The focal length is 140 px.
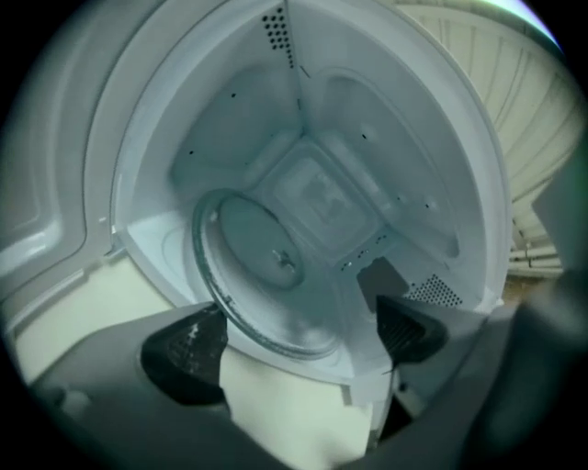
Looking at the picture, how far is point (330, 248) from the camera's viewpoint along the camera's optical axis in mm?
320

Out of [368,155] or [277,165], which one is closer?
[368,155]

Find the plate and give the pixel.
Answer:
(267, 276)

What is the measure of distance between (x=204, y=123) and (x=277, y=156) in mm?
175

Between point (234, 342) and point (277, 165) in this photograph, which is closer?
point (234, 342)

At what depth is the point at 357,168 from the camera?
207 mm

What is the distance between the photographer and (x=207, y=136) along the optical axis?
102mm

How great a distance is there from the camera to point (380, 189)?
203 mm

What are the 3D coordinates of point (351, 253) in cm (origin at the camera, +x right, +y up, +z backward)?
(12.3, -5.0, -31.4)

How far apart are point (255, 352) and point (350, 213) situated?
0.936 feet

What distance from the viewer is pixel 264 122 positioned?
0.149 m

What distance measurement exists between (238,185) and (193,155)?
0.423 feet

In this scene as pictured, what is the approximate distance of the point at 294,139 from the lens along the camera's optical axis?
23.0 cm

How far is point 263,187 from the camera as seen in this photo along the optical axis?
0.289m

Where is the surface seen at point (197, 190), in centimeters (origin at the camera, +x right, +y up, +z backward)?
(-12.6, 5.2, -14.3)

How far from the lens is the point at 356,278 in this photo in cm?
25.5

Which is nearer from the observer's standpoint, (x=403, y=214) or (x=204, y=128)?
(x=204, y=128)

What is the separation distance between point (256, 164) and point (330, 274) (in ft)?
0.906
